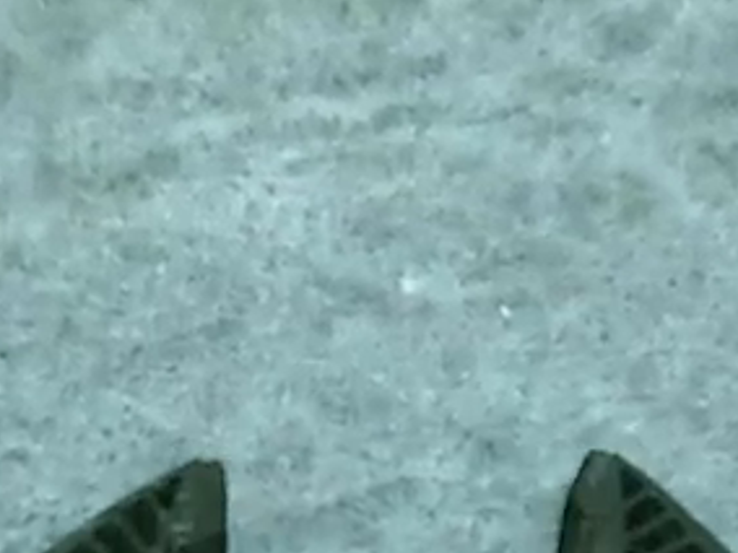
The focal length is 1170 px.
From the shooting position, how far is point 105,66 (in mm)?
137

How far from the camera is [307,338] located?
13.3 cm

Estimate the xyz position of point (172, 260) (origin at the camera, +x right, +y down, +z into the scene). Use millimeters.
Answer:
(-23, -2, 134)

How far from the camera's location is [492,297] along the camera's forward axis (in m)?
0.133

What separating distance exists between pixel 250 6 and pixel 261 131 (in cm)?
1.5

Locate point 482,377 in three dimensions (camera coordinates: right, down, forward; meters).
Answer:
(0.013, 0.011, 0.132)

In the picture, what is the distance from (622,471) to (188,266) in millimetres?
53

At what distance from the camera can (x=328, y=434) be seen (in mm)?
131

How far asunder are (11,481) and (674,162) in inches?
3.28

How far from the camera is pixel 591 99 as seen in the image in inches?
5.32

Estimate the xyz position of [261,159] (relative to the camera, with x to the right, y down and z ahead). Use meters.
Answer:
(-0.013, -0.014, 0.135)

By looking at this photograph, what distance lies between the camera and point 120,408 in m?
0.132

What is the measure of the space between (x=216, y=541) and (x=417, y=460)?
29 millimetres

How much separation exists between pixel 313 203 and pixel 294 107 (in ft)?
0.038

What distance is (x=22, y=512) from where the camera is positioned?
0.131 meters

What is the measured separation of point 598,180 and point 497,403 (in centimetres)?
2.8

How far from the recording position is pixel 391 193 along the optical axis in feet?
0.441

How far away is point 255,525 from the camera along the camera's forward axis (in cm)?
13.1
